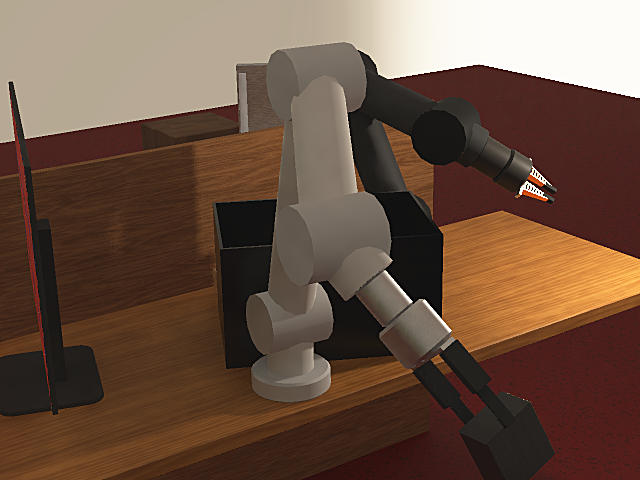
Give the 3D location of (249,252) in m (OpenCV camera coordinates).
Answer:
(-0.118, 0.021, 1.850)

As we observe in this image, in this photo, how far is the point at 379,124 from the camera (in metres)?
2.249

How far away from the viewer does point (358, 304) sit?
1910 millimetres

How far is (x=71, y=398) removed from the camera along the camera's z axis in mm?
1803

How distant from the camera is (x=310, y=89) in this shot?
1.518m

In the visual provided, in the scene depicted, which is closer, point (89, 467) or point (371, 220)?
point (371, 220)

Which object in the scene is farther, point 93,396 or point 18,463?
point 93,396

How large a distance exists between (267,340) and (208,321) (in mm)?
361

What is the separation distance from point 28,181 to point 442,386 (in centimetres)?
60.4

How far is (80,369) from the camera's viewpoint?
190.3cm

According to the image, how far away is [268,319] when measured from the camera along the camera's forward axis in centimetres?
175.2

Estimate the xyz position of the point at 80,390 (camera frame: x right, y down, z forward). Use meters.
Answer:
(-0.395, 0.248, 1.829)

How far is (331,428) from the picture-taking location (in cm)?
294.8

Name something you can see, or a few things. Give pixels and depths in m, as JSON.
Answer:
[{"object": "monitor", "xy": [29, 366], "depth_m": 1.918}]

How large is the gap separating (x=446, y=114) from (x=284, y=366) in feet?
1.919

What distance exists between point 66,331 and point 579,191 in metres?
3.641

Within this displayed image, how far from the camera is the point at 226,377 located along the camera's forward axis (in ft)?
6.185

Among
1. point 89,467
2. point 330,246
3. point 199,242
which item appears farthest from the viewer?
point 199,242
